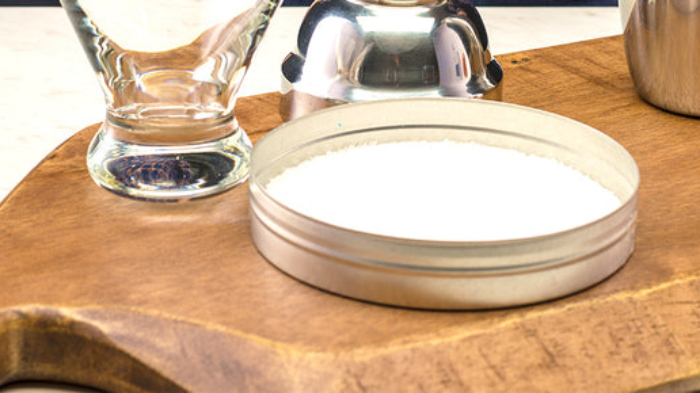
Q1. Estimate how far from the lens the stemless martini glass at pixel (x=171, y=10) is.
(A) 13.4 inches (B) 27.6 inches
A1. (B) 27.6 inches

Q2. Estimate how far from the lens the metal mixing tin at pixel (x=429, y=256) is.
(A) 48.0 inches (B) 25.4 inches
A2. (B) 25.4 inches

Q3. Estimate how far from the lens the point at (x=86, y=228) is.
(A) 27.3 inches (B) 104.5 inches (C) 53.4 inches
A3. (A) 27.3 inches

Q4. Estimate how far from the lens the point at (x=394, y=75) is.
(A) 60.4 inches (B) 29.5 inches
A4. (B) 29.5 inches

Q5. Estimate how far from the lens the point at (x=482, y=145) is.
(A) 28.4 inches (B) 51.8 inches
A5. (A) 28.4 inches

